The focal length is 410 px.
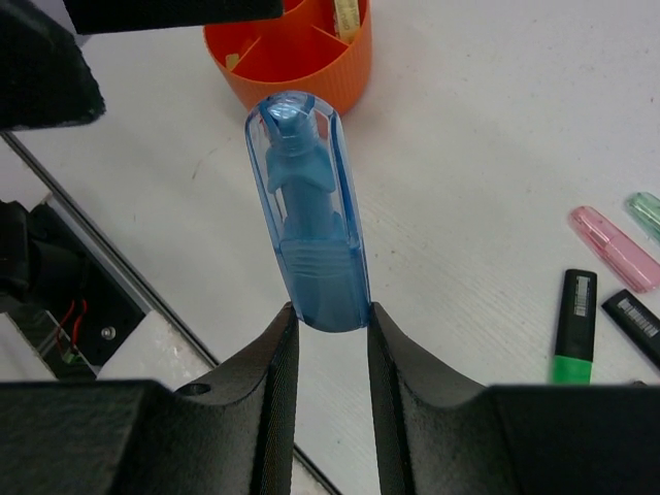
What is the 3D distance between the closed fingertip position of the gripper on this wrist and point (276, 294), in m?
0.250

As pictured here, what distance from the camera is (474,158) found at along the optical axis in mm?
383

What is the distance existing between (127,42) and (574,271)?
569 mm

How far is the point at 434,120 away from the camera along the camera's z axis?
399mm

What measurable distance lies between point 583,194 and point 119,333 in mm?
459

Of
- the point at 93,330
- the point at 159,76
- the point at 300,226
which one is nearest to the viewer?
the point at 300,226

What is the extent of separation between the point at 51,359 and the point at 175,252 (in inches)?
6.77

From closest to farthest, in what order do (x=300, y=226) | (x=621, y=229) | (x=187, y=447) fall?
(x=187, y=447) < (x=300, y=226) < (x=621, y=229)

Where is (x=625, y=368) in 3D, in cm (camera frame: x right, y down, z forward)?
(22.8, 9.1, 31.9)

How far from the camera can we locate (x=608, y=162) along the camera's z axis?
357 mm

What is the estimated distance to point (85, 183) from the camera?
469 millimetres

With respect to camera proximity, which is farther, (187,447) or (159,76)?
(159,76)

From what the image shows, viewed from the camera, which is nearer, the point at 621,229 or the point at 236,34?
the point at 621,229

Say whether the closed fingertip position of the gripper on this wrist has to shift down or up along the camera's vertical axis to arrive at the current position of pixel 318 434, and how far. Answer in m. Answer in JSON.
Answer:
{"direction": "down", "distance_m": 0.141}

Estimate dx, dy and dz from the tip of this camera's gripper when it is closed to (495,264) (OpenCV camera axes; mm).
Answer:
(140, -9, 208)

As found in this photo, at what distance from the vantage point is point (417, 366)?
3.37 inches

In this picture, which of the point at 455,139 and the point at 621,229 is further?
the point at 455,139

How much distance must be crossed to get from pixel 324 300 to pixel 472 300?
26.1 cm

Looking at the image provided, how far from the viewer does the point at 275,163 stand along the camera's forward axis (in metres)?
0.087

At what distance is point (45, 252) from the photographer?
1.256 feet

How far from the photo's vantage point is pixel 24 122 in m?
0.115

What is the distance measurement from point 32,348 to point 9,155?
0.798 ft

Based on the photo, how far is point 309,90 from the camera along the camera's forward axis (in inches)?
13.51

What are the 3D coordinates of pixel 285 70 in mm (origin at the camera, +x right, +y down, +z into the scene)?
(-50, -172, 378)

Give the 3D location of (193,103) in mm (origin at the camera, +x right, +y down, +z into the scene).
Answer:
(-167, -173, 463)

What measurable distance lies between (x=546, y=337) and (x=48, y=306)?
1.569ft

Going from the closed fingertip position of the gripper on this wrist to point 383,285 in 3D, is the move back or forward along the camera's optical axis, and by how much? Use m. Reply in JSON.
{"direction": "forward", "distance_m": 0.224}
